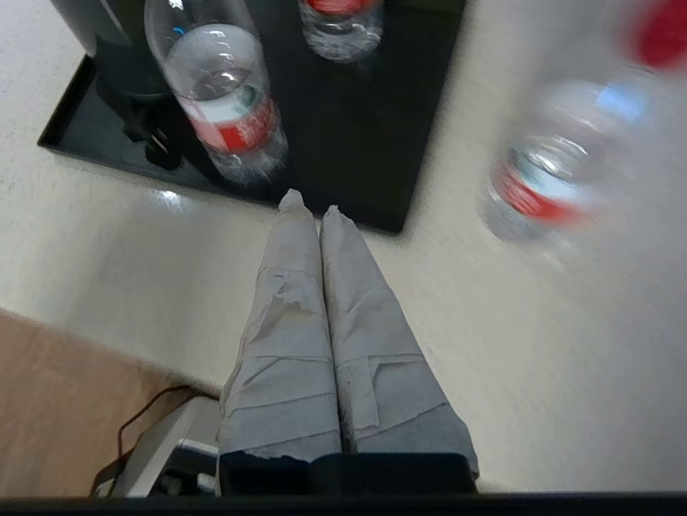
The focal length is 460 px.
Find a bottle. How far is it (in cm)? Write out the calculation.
Position in the image: (341, 19)
Edges: (303, 29), (382, 29)
Size in the image = 382 - 303 = 79 px
Actual size: about 6.9 cm
Distance from the camera = focal length * actual size / size in the image = 460 * 6.9 / 79 = 40.2 cm
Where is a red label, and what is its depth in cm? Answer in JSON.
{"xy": [549, 210], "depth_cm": 26.8}
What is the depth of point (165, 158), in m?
0.402
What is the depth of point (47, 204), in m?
0.398
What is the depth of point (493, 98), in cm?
37.5
